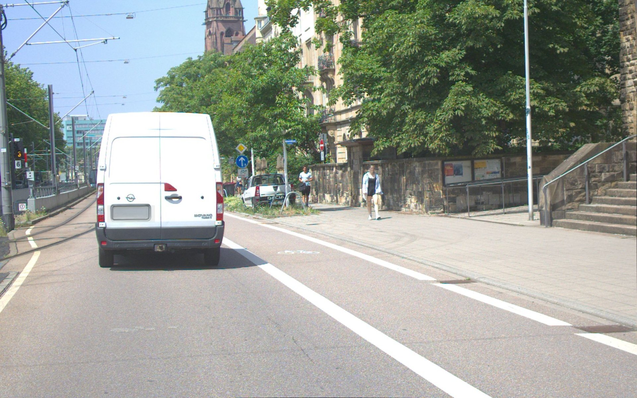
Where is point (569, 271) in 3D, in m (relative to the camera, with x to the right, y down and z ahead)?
(3.52, 1.06, 15.83)

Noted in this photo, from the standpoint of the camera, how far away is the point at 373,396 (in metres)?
7.72

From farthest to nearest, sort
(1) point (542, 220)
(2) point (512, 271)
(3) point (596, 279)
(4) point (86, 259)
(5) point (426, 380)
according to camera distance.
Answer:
(1) point (542, 220) → (4) point (86, 259) → (2) point (512, 271) → (3) point (596, 279) → (5) point (426, 380)

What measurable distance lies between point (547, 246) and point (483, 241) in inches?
68.4

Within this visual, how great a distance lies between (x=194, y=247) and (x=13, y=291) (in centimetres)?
443

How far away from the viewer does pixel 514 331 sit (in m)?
10.8

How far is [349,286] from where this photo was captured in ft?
48.8

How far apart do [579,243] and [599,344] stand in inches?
409

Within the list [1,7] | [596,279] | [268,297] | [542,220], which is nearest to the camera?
[268,297]

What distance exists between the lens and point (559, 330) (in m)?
10.8

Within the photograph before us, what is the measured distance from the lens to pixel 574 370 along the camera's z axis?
28.7 feet

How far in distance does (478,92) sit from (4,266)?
17.7 m

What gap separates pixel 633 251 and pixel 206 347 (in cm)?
1010

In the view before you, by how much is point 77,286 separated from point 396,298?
4.40 metres

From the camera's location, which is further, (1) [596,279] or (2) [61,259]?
(2) [61,259]

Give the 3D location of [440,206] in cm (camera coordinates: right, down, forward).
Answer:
(375, 33, 3427)

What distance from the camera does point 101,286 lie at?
49.4 feet

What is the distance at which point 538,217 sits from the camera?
27820 mm

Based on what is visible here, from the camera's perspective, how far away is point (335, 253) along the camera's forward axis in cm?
2019

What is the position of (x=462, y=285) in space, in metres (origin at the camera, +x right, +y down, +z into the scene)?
(1.93, 1.18, 15.04)

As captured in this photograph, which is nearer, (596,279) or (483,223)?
(596,279)

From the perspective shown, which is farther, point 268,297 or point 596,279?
point 596,279

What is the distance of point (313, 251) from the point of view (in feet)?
67.9
